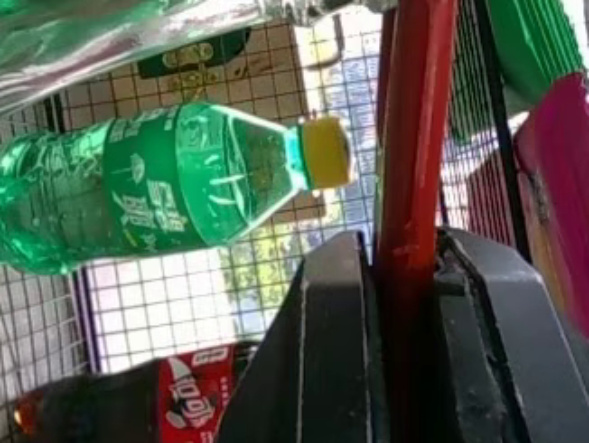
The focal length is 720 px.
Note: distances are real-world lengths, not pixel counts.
Going straight from the spot at pixel x=109, y=396 to the spot at pixel x=345, y=255 covers 24.9 cm.
Of the spot at pixel x=210, y=158 and the spot at pixel x=499, y=389, the more remote from the camera is the spot at pixel x=210, y=158.
Seen from the camera, the spot at pixel x=345, y=255 lies at a depth of 8.4 cm.
From the lens, the spot at pixel x=154, y=438 is about 29.2 cm away.
From the viewpoint of this photo, the spot at pixel x=403, y=266 is 7.7 cm away.
In this photo, of the spot at pixel x=109, y=396 and the spot at pixel x=548, y=357, the more distant one is the spot at pixel x=109, y=396.
